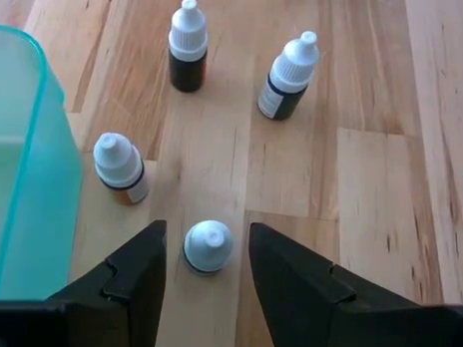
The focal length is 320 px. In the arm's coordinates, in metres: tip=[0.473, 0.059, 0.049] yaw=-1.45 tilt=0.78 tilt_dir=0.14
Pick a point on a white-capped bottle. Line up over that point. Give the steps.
White-capped bottle: pixel (207, 245)
Spot straight below the gripper: (214, 239)
Offset right in the picture ≈ -0.004 m
Offset up in the picture ≈ -0.005 m
Picture right, in the arm's axes = (cos(yaw), sin(yaw)) = (cos(-1.45), sin(-1.45)) = (0.121, -0.993)
Picture up, in the arm's axes = (-sin(yaw), cos(yaw)) = (0.993, 0.121)
Move = offset right × picture right + offset up × picture up = -0.004 × (0.121, -0.993) + (-0.005) × (0.993, 0.121) = (-0.005, 0.003) m
Goal = tip + move = (0.473, 0.059) + (-0.005, 0.003) = (0.468, 0.062) m
Length of the move = √((-0.005)² + 0.003²) = 0.006 m
Already lined up (within 0.02 m)? 0.006 < 0.02, so yes
